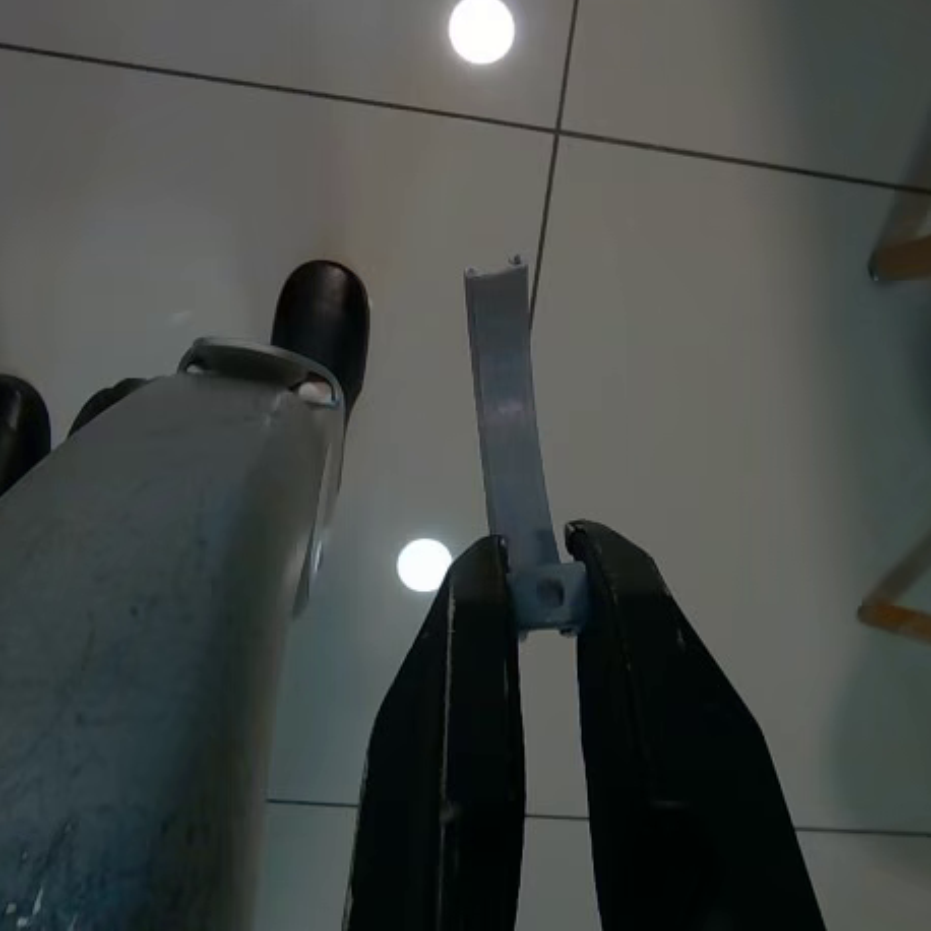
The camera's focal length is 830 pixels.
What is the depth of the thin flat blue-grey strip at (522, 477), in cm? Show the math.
Physical size ≈ 4.9 cm
Edges: (485, 272), (550, 628)
Apparent size = sqrt((550 - 485)^2 + (628 - 272)^2) = 362 px
Distance = focal length * physical size / apparent size = 830 * 4.9 / 362 = 11.2 cm
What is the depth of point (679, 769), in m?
0.07
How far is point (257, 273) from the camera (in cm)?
60.9
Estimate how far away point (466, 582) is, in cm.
9.6
